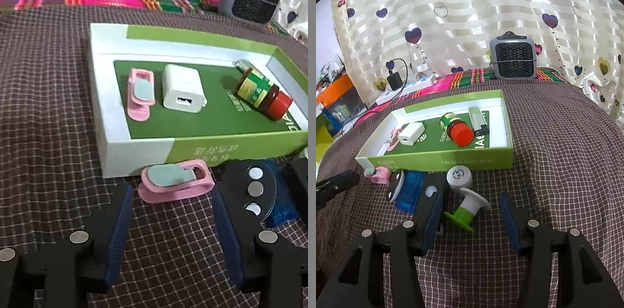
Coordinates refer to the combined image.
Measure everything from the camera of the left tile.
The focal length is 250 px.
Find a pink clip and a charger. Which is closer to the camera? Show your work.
Pink clip: at (176, 183), depth ≈ 14.3 cm
Charger: at (183, 91), depth ≈ 19.8 cm
Depths: 14.3 < 19.8
Closer: pink clip
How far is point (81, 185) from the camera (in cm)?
14.4
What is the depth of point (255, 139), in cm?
16.8
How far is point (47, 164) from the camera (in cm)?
14.5
